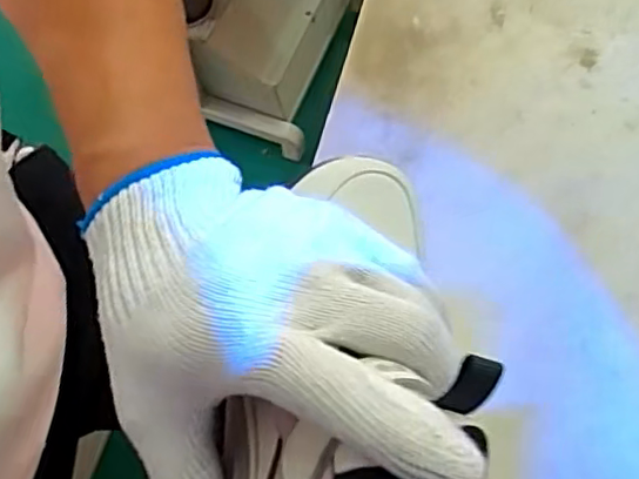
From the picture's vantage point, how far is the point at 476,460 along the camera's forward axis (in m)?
0.21

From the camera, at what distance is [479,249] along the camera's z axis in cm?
39.8

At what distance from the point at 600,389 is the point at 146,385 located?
9.18 inches

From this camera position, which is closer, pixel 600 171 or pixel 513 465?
pixel 513 465

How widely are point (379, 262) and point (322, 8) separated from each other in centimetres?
99.1

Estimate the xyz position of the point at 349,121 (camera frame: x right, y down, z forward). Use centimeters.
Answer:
(1.9, -7.3, 42.9)

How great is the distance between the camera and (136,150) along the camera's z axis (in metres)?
0.31

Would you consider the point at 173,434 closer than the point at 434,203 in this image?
Yes

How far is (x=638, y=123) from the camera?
0.42 meters

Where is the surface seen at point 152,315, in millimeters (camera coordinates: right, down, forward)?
(-64, 28, 279)

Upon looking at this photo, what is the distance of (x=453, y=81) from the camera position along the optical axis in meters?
0.44

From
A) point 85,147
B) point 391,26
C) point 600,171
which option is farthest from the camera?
point 391,26

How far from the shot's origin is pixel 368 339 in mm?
261

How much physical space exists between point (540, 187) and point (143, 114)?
0.23 metres

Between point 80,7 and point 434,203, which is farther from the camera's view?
point 434,203

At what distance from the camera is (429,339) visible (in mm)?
264

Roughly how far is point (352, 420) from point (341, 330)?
44 millimetres

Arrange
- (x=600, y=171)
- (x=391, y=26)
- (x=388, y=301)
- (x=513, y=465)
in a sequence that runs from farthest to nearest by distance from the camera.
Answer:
(x=391, y=26)
(x=600, y=171)
(x=513, y=465)
(x=388, y=301)

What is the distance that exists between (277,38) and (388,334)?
0.97 meters

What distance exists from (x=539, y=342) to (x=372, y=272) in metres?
0.14

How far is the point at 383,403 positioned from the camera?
221mm

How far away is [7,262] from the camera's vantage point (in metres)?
0.35

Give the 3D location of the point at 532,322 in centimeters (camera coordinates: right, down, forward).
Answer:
(11.8, 4.5, 38.1)
